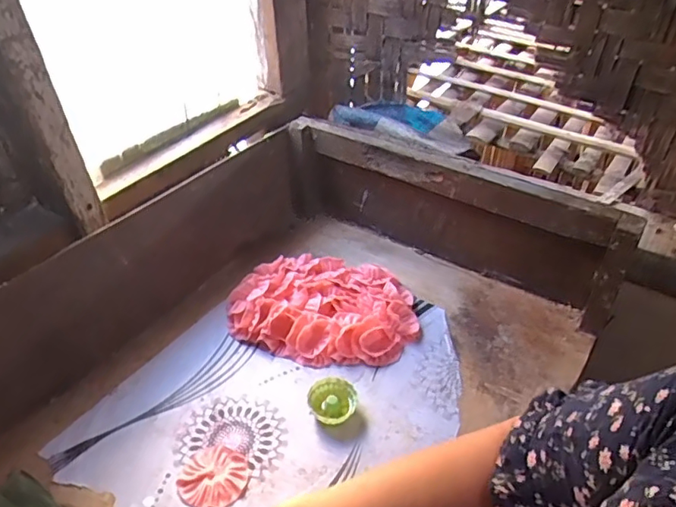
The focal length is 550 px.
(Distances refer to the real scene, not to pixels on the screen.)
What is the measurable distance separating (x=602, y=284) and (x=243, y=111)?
2.118 ft

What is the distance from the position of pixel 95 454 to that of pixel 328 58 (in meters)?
0.762

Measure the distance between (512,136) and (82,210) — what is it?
2.311 feet

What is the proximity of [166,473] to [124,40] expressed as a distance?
0.890 metres

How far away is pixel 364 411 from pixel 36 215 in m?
0.512

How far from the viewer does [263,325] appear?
0.772 meters

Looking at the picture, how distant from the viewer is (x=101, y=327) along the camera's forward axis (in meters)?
0.717

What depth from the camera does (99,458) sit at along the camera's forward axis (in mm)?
651

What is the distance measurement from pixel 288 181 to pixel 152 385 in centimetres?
41.4

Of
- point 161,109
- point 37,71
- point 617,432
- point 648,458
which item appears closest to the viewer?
point 648,458

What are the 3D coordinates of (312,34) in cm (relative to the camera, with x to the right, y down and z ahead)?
(-4.7, -40.0, 101.3)

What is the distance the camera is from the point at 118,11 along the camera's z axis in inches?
43.29

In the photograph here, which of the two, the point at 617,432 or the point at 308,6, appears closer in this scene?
the point at 617,432

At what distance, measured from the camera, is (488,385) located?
719mm

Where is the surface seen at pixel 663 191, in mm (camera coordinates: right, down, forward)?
(476, -90, 812)

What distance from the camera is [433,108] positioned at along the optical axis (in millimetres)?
1021

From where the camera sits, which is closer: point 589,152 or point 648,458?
point 648,458

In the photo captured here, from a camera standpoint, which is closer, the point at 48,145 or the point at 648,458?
the point at 648,458

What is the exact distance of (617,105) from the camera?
2.636ft

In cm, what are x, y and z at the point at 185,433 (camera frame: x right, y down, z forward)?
(-18.6, 21.9, 67.5)

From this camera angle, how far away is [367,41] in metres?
0.979

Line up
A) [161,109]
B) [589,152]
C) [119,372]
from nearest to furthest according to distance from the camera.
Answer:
1. [119,372]
2. [589,152]
3. [161,109]

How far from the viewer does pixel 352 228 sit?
0.977 metres
